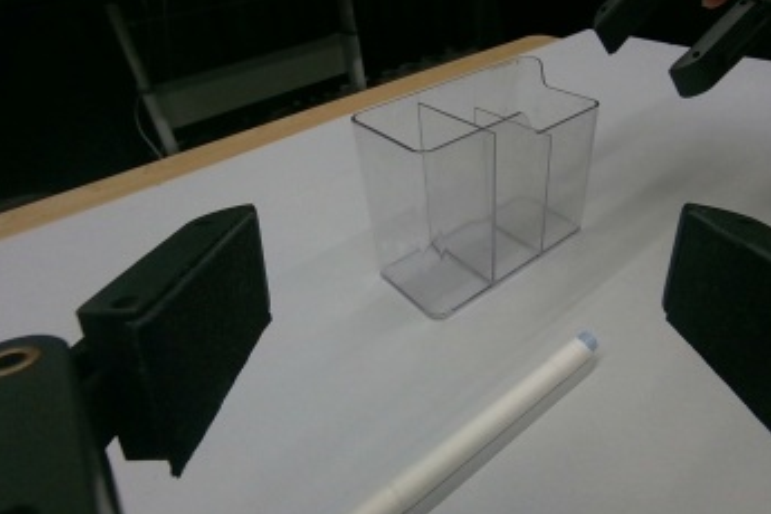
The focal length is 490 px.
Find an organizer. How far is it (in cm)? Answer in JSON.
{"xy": [474, 148], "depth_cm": 23.0}
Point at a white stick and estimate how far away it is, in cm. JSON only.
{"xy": [550, 378], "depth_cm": 22.4}
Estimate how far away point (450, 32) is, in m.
2.764
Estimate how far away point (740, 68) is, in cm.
54.0
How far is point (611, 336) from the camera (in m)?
0.253
